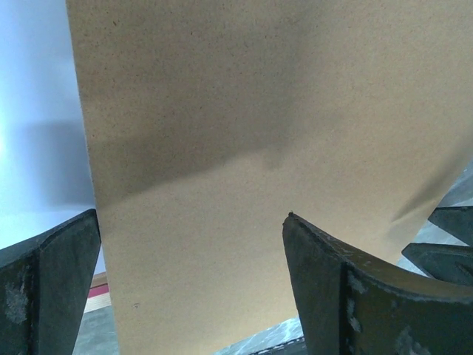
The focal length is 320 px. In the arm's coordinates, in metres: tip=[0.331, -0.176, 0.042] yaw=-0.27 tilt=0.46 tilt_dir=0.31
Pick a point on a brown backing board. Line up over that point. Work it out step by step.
Brown backing board: pixel (314, 109)
Going straight down, the gripper lands at: (185, 202)
Offset right in the picture: about 0.070 m
Offset up in the picture: about 0.037 m
Picture right, in the arm's axes = (cos(yaw), sin(yaw)) = (cos(-0.27), sin(-0.27)) = (0.964, -0.267)
Picture up, in the arm's axes = (-sin(yaw), cos(yaw)) = (0.267, 0.964)
Move = offset right * picture right + offset up * picture up = 0.070 * (0.964, -0.267) + 0.037 * (0.267, 0.964) = (0.077, 0.017) m
New position = tip + move = (0.331, -0.176) + (0.077, 0.017) = (0.408, -0.159) m
Distance to move = sqrt(0.077^2 + 0.017^2) = 0.079 m
Lined up before the move (within 0.02 m)? 0.079 >= 0.02, so no
